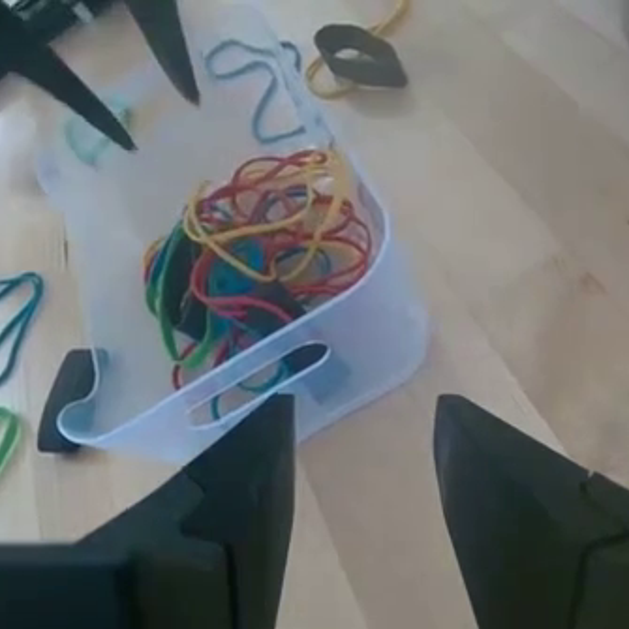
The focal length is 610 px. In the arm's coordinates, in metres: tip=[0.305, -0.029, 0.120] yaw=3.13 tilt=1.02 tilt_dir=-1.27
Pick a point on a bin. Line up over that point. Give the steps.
Bin: pixel (365, 338)
Going straight down, the gripper lands at: (499, 579)
Gap right in the image ≈ -0.026 m
Gap up in the image ≈ 0.075 m
Image right, in the arm's axes = (cos(yaw), sin(yaw)) = (cos(3.13), sin(3.13)) = (-1.000, 0.012)
Image up, in the arm's axes = (-sin(yaw), cos(yaw)) = (-0.012, -1.000)
Move = gap right · image right + gap up · image up = -0.026 · (-1.000, 0.012) + 0.075 · (-0.012, -1.000) = (0.025, -0.075) m
New position = tip + move = (0.305, -0.029) + (0.025, -0.075) = (0.330, -0.104) m
Length of the move = √(0.025² + (-0.075)²) = 0.079 m
Lined up to begin with (within 0.02 m)? 0.079 ≥ 0.02, so no
